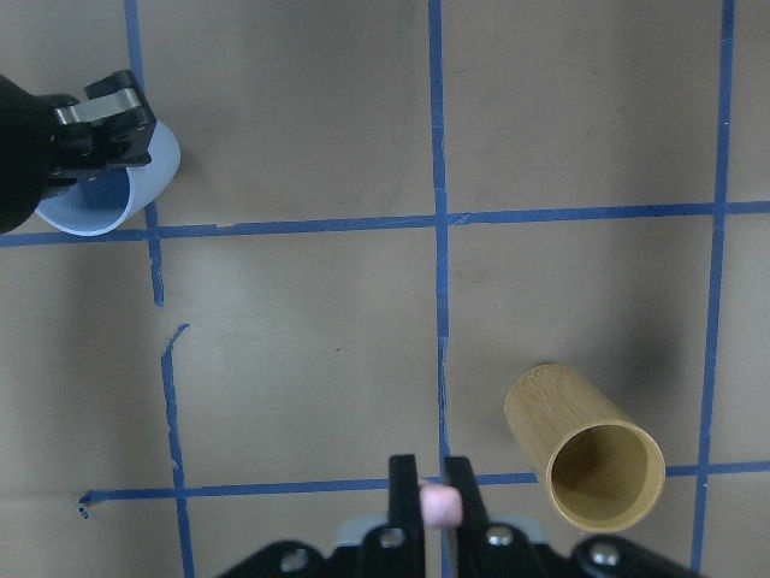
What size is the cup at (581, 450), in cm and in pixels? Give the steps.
Actual span ≈ 14.4 cm
Edge pixels: (514, 383), (645, 514)
Span in pixels = sqrt((645 - 514)^2 + (514 - 383)^2) = 185 px
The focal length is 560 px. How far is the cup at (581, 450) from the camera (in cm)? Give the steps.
Distance from the camera = focal length * actual span / span in pixels = 560 * 14.4 / 185 = 43.6 cm
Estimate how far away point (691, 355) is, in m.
0.495
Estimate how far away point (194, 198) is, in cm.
46.8
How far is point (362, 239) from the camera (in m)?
0.475
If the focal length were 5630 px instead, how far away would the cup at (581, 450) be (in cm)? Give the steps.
Distance from the camera = focal length * actual span / span in pixels = 5630 * 14.4 / 185 = 438.2 cm
